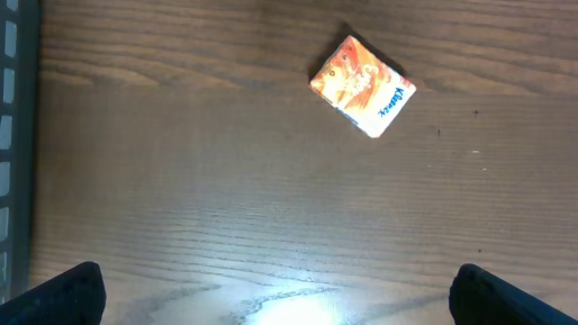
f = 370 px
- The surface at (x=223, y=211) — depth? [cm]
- Somewhere near 33.7cm.
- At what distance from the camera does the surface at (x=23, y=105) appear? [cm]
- 29.9cm or so.
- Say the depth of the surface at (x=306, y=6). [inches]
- Estimated at 12.9in.
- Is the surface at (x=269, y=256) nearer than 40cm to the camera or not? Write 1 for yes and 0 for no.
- 1
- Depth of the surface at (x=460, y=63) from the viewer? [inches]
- I'd estimate 13.1in.
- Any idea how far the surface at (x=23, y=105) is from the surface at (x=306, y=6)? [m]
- approx 0.261m
